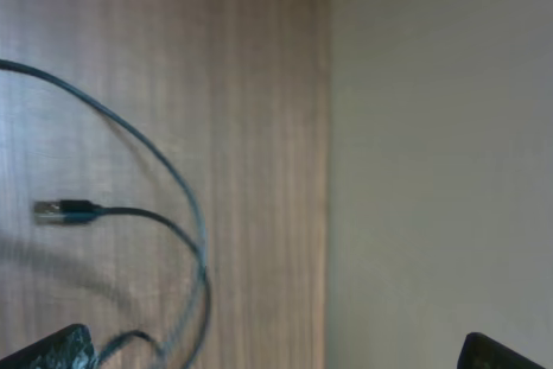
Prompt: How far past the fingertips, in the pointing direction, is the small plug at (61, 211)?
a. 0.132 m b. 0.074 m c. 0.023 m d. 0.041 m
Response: a. 0.132 m

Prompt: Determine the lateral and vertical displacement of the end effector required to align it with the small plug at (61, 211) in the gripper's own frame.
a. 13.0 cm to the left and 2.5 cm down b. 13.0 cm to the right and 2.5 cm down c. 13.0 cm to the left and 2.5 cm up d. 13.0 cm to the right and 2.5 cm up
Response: a. 13.0 cm to the left and 2.5 cm down

